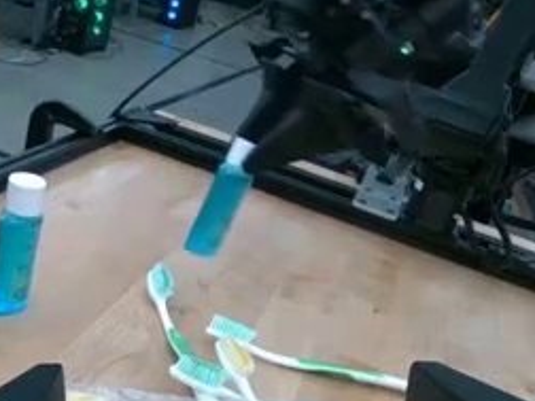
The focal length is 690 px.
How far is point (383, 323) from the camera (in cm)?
56.7
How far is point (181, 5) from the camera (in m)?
5.514
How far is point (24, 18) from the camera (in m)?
5.058
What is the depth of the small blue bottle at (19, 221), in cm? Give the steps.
True span ≈ 9.4 cm
Endpoints: (4, 314), (28, 172)
Apparent span = sqrt((28 - 4)^2 + (314 - 172)^2) = 144 px
Distance = focal length * true span / apparent span = 690 * 9.4 / 144 = 45.0 cm
